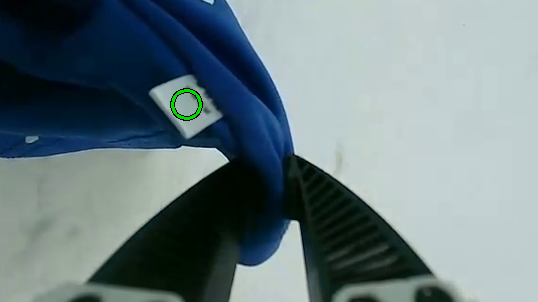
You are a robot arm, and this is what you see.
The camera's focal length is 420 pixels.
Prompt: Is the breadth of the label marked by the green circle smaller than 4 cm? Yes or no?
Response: Yes.

